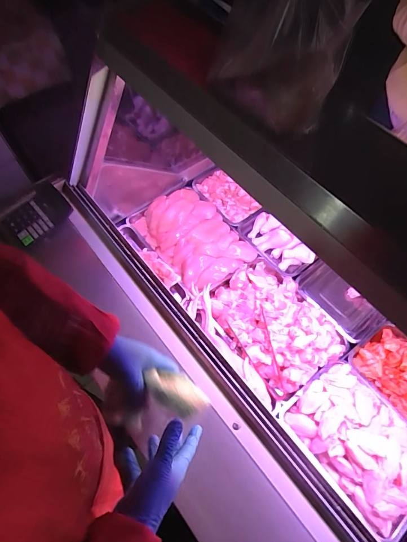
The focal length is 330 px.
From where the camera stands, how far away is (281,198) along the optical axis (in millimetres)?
488

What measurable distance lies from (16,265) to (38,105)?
47.88 inches

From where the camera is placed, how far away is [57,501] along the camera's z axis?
302 mm

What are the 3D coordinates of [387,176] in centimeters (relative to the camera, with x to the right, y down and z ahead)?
(27.7, -14.2, 50.4)

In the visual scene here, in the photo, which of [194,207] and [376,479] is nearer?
[376,479]

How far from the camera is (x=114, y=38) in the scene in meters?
0.62

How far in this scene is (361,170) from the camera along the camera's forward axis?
51.0 centimetres

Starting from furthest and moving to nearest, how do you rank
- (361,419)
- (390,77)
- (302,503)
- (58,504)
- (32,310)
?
(390,77) > (361,419) > (302,503) > (32,310) > (58,504)

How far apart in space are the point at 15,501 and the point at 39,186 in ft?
2.43

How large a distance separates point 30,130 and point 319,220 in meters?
1.38

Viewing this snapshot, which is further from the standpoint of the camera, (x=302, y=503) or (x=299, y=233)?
(x=302, y=503)

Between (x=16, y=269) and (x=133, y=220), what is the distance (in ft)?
2.23

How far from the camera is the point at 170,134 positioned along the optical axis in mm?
1272

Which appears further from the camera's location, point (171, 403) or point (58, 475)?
point (171, 403)

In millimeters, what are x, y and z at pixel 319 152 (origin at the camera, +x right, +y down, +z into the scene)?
(176, -181, 508)

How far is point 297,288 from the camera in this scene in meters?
1.01

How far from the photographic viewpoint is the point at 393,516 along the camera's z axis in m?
0.74

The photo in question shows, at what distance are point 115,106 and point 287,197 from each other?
1.604 ft

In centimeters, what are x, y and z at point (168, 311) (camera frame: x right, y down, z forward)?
(-7.4, 8.6, 71.2)

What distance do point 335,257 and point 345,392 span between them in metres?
0.54

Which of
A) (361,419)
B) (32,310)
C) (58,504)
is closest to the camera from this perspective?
(58,504)

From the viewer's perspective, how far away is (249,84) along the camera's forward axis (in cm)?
44.3

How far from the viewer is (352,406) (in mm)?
823
